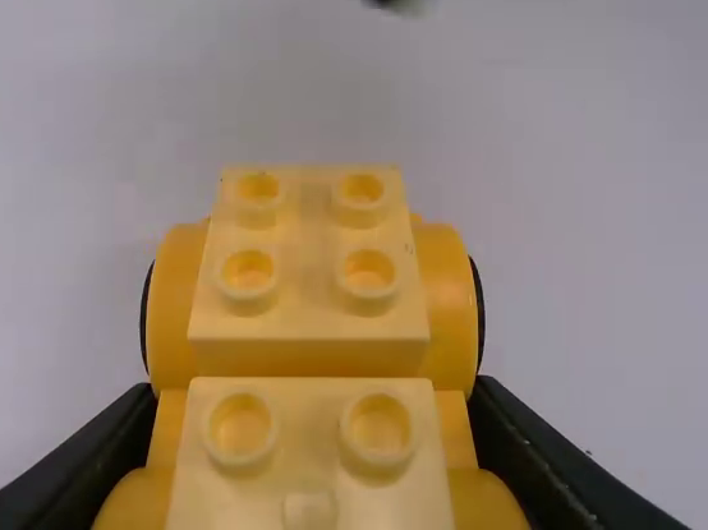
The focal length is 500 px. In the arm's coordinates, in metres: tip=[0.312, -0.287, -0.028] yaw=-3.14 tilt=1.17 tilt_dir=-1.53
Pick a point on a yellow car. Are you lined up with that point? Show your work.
Yellow car: at (309, 323)
Where the gripper would land if it went straight down: (312, 409)
Error right in the picture ~ 0.002 m
Error up in the picture ~ -0.001 m
Picture right, in the arm's axes = (cos(yaw), sin(yaw)) = (cos(-3.14), sin(-3.14)) = (-1.000, -0.002)
Picture up, in the arm's axes = (-sin(yaw), cos(yaw)) = (0.002, -1.000)
Move = error right * picture right + error up * picture up = 0.002 * (-1.000, -0.002) + (-0.001) * (0.002, -1.000) = (-0.002, 0.001) m
New position = tip + move = (0.312, -0.287) + (-0.002, 0.001) = (0.310, -0.286) m
Distance to move = sqrt((-0.002)**2 + 0.001**2) = 0.002 m
Lined up (within 0.02 m)? 0.002 < 0.02, so yes
